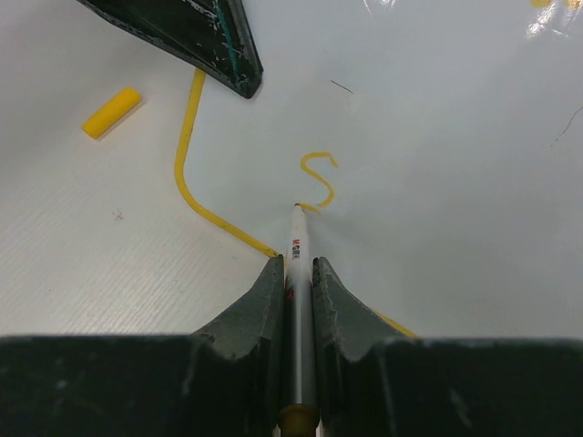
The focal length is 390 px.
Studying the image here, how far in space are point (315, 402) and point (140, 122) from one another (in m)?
0.236

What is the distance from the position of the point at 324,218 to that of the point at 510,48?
112 mm

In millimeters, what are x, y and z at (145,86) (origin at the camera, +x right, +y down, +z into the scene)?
(-102, -92, 278)

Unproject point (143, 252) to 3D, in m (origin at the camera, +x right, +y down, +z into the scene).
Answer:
(-0.090, 0.021, 0.244)

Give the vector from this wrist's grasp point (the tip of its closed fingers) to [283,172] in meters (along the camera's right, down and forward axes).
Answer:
(-0.007, -0.041, 0.057)

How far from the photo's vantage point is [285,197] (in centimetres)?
21.3

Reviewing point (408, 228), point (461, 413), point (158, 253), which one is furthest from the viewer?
point (158, 253)

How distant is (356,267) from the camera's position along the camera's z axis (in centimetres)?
21.5

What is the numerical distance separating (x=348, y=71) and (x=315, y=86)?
0.055ft

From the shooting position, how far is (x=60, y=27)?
0.938 ft

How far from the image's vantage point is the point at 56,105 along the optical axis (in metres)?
0.268

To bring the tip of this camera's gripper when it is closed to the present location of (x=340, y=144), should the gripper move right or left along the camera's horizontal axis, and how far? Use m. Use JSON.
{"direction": "right", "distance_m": 0.020}

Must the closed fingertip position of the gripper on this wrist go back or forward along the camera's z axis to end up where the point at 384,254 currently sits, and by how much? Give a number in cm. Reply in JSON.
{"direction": "forward", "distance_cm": 5.5}

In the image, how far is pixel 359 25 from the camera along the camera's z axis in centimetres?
16.3

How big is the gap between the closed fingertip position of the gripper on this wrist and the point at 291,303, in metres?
0.030

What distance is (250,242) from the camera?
0.238 metres

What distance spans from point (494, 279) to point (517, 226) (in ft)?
0.099

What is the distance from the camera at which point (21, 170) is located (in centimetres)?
25.2

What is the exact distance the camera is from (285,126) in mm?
195

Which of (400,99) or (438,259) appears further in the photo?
(438,259)

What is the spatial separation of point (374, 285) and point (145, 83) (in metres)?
0.208

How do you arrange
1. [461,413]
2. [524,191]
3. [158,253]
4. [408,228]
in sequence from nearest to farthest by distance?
[461,413]
[524,191]
[408,228]
[158,253]

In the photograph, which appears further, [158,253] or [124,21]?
[158,253]

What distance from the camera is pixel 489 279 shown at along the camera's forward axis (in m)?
0.189

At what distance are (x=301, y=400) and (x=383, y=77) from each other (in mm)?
134

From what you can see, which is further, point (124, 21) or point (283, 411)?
point (124, 21)

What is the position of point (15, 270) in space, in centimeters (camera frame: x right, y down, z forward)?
(-16.2, 3.1, 23.4)
